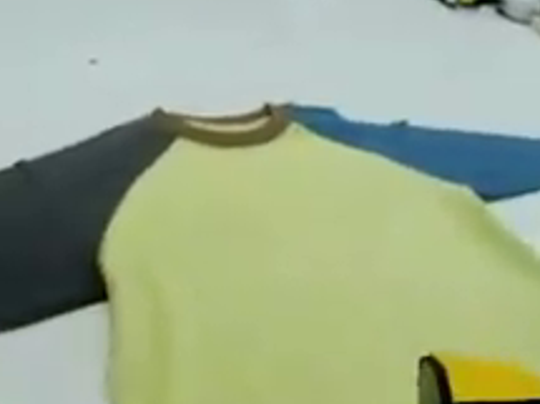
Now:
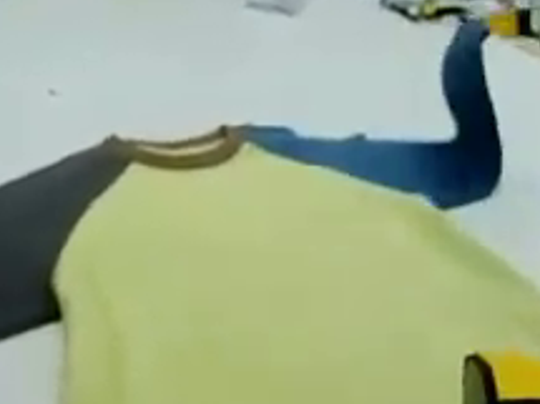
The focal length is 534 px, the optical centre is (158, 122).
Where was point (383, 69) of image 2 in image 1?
[421, 55]
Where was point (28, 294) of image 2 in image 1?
[74, 272]
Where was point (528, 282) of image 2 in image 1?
out of view
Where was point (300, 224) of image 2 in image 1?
[344, 209]
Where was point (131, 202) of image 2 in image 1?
[177, 178]
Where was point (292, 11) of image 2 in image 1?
out of view
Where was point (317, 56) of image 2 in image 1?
[357, 38]
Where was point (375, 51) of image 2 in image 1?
[414, 36]
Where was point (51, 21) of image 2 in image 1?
out of view
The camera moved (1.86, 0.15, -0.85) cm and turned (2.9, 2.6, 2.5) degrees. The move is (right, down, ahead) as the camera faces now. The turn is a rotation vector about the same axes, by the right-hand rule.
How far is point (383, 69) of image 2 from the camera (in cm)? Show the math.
Same point in image 1: (421, 55)
Lens distortion: too large to triangulate
Estimated depth ≈ 82.0 cm
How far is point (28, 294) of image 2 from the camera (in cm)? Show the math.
Same point in image 1: (74, 272)
Lens distortion: too large to triangulate
Estimated depth ≈ 30.9 cm
